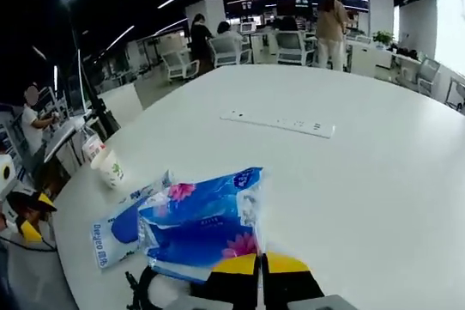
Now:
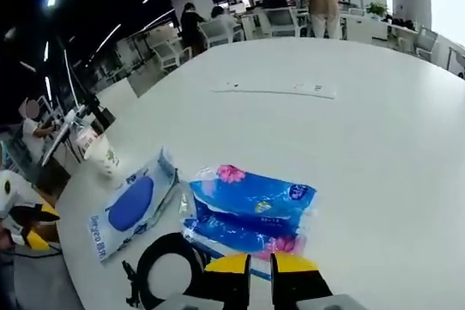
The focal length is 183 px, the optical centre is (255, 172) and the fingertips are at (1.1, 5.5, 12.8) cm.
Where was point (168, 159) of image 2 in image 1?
[172, 181]
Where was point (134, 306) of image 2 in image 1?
out of view
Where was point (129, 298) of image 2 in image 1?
[130, 305]
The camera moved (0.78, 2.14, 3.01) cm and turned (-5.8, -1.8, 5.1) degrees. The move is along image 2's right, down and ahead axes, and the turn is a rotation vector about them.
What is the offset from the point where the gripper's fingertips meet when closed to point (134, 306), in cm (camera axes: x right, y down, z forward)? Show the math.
Match in image 1: out of view, so can't triangulate
Depth ≈ 13.7 cm
Right of the camera ≈ -14.7 cm
Down from the camera ≈ 16.3 cm
From the fingertips = (right, down, depth) − fingertips = (-14.7, 16.3, 13.7) − (1.1, 5.5, 12.8) = (-15.8, 10.8, 0.9) cm
Is that point where the fingertips would close? no
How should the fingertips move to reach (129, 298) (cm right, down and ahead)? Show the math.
Match in image 1: (130, 305)
Lens distortion: too large to triangulate
Depth ≈ 14.3 cm
Right of the camera ≈ -15.5 cm
Down from the camera ≈ 15.5 cm
From the fingertips = (right, down, depth) − fingertips = (-15.5, 15.5, 14.3) − (1.1, 5.5, 12.8) = (-16.6, 10.0, 1.5) cm
Is that point where the fingertips would close? no
